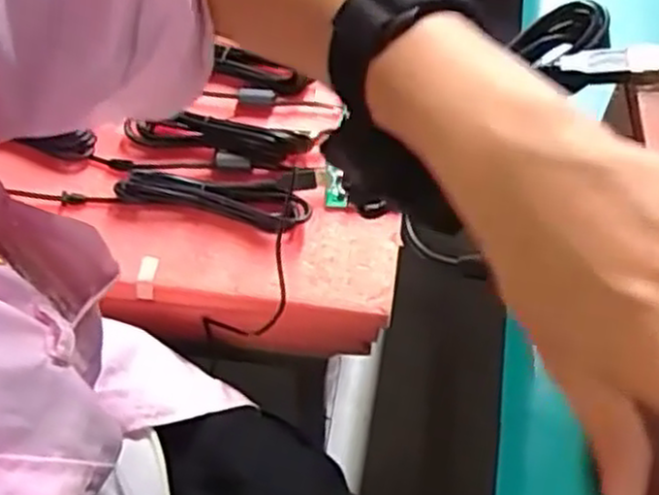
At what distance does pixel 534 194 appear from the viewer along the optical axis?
0.221 metres

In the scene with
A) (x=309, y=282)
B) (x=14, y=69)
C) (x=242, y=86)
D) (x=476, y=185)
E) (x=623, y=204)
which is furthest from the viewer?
(x=242, y=86)

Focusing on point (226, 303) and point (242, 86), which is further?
point (242, 86)

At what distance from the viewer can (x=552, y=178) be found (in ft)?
0.708

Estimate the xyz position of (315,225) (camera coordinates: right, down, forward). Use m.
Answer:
(-0.011, -0.017, 0.599)

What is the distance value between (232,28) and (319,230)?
285 mm

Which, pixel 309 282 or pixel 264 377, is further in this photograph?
pixel 264 377

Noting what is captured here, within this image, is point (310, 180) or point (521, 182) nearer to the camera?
point (521, 182)

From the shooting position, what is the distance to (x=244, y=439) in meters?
0.546

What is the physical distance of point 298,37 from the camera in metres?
0.292

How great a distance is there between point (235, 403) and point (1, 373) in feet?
1.040

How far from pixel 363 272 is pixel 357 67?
0.314m

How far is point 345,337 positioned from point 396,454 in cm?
52.4

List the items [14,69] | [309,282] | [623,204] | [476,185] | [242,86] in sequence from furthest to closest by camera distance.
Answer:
1. [242,86]
2. [309,282]
3. [14,69]
4. [476,185]
5. [623,204]

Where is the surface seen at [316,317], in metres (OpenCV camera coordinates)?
(-0.010, 0.054, 0.582)

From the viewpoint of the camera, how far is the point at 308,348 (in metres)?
0.644

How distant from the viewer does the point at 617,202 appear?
212 mm

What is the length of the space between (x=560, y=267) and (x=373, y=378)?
94.4 cm

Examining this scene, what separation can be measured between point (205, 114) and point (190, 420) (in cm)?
26.6

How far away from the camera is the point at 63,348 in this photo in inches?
11.61

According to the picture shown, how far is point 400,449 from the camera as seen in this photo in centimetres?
108.2

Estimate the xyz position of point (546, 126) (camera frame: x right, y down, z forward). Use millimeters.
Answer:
(64, -36, 227)

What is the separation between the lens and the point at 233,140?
61.3 centimetres
